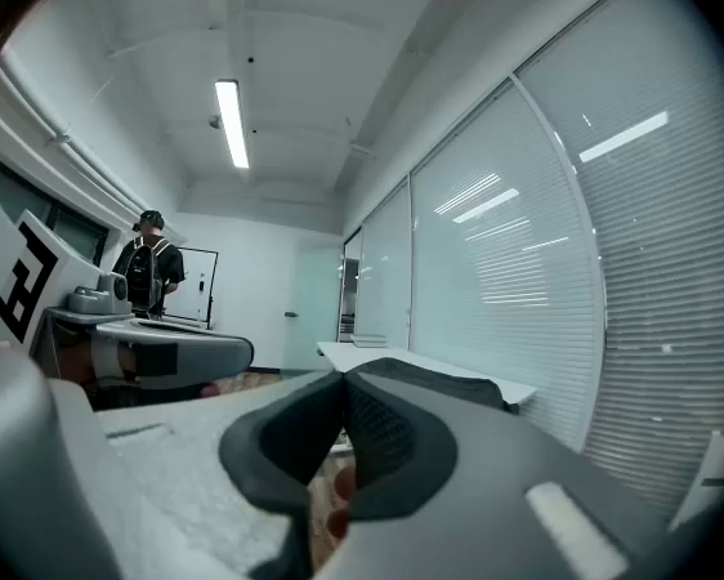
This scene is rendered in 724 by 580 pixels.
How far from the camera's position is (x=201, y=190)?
2.62 meters

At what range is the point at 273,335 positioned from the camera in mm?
2961

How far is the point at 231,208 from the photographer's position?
9.265 ft

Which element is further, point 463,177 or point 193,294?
point 193,294

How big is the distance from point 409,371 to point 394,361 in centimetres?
7.0

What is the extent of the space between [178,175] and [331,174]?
2.74m

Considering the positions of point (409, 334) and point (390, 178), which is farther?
point (390, 178)

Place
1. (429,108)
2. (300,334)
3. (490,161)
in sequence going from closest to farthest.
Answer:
(490,161), (429,108), (300,334)

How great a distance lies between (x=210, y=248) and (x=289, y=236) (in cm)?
137.9

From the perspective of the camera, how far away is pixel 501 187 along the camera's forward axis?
801 millimetres

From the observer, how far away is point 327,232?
341.1cm

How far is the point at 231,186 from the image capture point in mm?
2831

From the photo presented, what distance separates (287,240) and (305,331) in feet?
5.27

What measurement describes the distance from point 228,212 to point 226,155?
0.97m

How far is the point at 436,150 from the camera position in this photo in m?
1.25

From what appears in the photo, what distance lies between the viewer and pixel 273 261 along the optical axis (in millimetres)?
3043

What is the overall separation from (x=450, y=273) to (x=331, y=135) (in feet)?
8.23

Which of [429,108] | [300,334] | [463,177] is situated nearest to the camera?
[463,177]

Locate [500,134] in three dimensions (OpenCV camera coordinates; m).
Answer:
(0.775, -0.822, 0.757)

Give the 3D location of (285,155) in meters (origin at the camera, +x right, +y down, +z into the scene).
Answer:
(-1.203, -2.155, 2.560)

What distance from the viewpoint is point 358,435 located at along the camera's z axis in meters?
0.09

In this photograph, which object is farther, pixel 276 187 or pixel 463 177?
pixel 276 187

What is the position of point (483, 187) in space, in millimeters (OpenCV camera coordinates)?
(681, -550, 905)
